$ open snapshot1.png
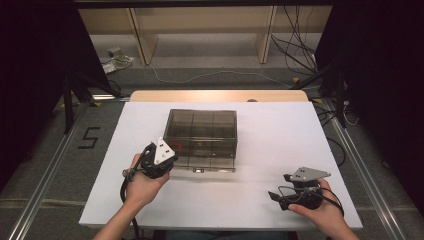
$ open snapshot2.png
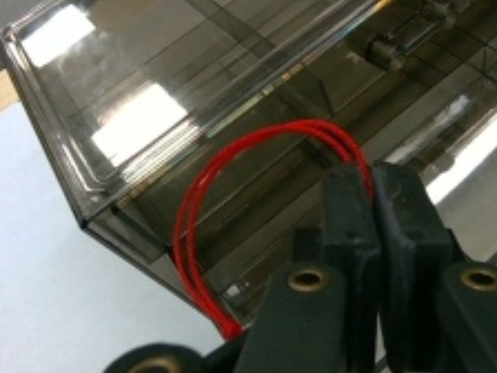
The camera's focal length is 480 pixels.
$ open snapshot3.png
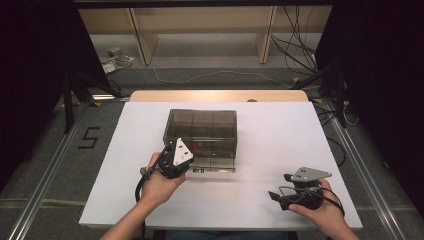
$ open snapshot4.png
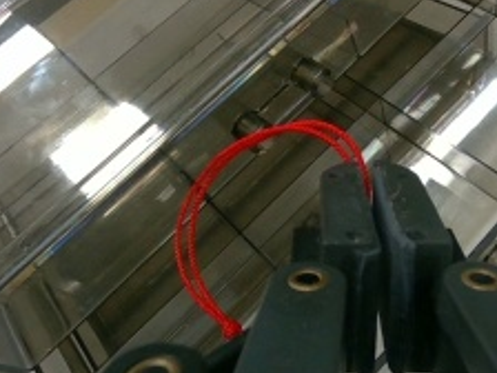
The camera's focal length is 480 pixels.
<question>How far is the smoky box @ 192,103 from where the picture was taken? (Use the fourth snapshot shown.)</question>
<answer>Roughly 5.5 inches.</answer>
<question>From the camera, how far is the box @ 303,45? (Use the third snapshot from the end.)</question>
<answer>Roughly 5.7 inches.</answer>
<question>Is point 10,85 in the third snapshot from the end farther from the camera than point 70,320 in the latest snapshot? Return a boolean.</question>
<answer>True</answer>
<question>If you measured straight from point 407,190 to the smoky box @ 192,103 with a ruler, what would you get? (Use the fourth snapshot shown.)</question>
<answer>Roughly 2.8 inches.</answer>
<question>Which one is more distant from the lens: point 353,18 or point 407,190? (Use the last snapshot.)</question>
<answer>Point 353,18.</answer>
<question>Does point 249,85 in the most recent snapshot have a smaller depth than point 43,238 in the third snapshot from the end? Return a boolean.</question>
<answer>True</answer>
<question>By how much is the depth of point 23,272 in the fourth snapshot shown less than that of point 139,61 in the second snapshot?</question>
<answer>2.6 inches.</answer>
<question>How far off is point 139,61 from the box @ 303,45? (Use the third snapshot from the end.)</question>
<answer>Roughly 3.2 inches.</answer>
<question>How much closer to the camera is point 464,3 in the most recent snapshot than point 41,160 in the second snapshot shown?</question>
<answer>5.4 inches.</answer>
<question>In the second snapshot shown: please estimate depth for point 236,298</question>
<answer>Roughly 8.2 inches.</answer>
